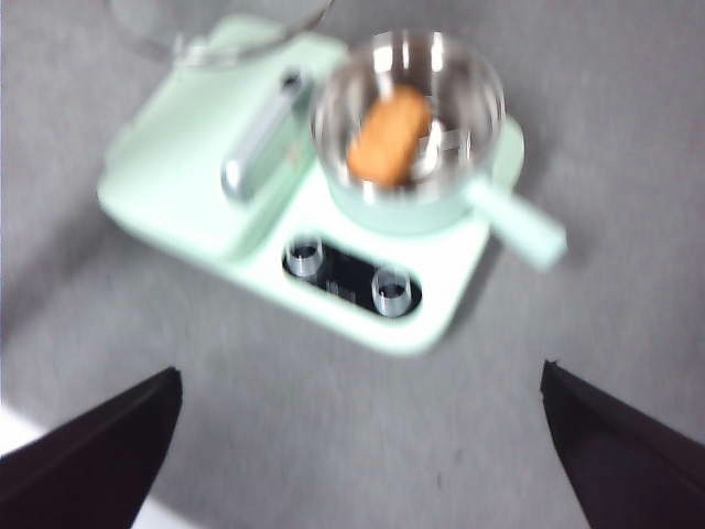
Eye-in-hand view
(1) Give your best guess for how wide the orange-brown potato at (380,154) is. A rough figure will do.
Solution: It's about 5 centimeters across.
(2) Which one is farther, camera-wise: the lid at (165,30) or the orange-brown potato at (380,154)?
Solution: The lid is the more distant one.
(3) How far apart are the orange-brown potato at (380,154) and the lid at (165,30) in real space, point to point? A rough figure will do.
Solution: approx 44 centimeters
